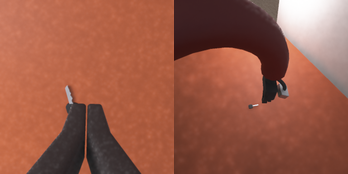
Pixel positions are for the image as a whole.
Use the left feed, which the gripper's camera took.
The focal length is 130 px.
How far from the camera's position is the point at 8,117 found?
0.21 m

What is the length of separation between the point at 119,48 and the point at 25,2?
110 mm

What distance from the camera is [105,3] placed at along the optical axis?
0.12 metres

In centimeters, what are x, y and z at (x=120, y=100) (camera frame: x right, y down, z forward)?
(4.5, 1.8, 17.0)

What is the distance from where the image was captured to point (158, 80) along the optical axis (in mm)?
151

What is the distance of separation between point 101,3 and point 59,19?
47mm

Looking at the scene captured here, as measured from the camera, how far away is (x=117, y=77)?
0.510ft

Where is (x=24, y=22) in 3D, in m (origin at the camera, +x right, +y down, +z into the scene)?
(-0.069, -0.072, 0.138)

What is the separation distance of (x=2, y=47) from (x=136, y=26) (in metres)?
0.16

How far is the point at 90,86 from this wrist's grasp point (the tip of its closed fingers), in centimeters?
8.4

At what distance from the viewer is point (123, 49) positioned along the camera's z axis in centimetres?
13.9

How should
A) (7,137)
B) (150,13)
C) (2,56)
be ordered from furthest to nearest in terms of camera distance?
(7,137) > (2,56) > (150,13)

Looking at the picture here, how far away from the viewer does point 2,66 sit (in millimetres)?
168

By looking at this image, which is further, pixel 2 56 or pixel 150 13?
pixel 2 56

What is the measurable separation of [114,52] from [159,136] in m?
0.15

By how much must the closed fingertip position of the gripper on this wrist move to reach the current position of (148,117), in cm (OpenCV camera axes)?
(8.7, 2.3, 9.3)

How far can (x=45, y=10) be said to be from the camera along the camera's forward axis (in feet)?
0.43

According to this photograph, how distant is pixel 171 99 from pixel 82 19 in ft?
0.48

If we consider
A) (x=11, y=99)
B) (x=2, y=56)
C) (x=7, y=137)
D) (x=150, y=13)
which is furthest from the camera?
(x=7, y=137)

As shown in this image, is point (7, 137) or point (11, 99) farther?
point (7, 137)

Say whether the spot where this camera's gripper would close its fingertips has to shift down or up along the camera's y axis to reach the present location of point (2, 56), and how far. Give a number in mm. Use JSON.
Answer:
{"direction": "up", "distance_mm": 60}

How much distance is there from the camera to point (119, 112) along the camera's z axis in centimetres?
17.9

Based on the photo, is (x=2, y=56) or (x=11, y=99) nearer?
(x=2, y=56)

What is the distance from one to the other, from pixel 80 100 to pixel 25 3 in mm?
128

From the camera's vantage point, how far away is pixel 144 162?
22.4 cm

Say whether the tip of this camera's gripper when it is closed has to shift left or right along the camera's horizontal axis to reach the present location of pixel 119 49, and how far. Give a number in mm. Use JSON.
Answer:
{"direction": "right", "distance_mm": 37}

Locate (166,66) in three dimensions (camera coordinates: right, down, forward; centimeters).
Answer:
(9.0, -2.4, 14.2)
